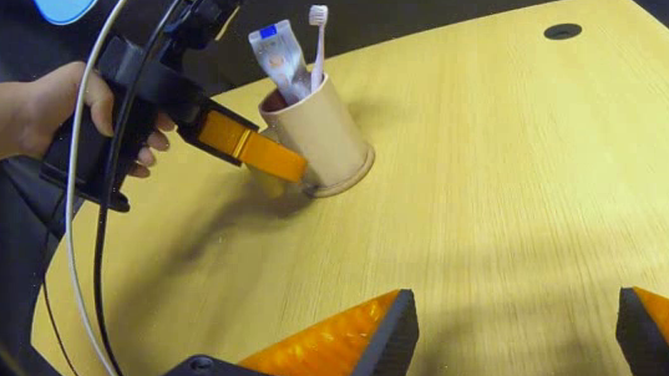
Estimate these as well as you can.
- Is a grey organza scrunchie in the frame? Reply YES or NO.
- NO
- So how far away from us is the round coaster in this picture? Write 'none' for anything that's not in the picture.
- 16.1 inches
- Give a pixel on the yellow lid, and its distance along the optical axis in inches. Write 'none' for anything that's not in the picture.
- none
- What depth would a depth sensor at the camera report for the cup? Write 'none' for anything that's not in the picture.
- 15.2 inches
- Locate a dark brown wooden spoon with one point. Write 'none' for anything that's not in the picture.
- none
